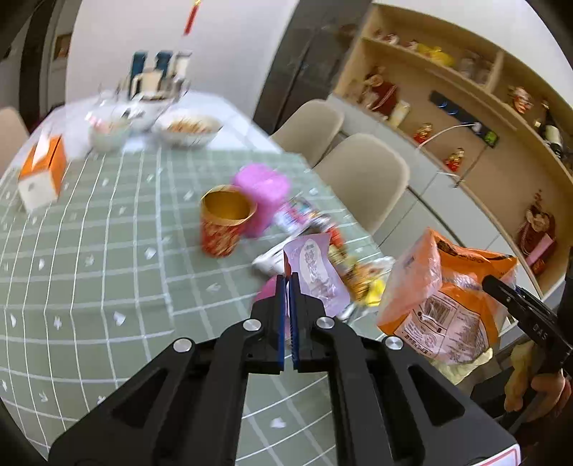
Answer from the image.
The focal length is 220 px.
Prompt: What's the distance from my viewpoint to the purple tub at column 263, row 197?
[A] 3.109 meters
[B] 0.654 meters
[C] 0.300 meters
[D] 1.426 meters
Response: [C]

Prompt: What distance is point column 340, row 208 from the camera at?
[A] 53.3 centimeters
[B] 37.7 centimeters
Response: [A]

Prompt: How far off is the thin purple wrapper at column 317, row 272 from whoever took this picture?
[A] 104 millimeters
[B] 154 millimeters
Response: [B]

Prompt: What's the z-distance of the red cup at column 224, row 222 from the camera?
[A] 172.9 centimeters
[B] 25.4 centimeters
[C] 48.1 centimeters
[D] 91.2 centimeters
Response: [B]

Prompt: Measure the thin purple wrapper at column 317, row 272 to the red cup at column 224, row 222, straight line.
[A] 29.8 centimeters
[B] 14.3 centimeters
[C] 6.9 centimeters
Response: [B]

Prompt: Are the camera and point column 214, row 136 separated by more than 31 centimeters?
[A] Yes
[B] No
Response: [A]

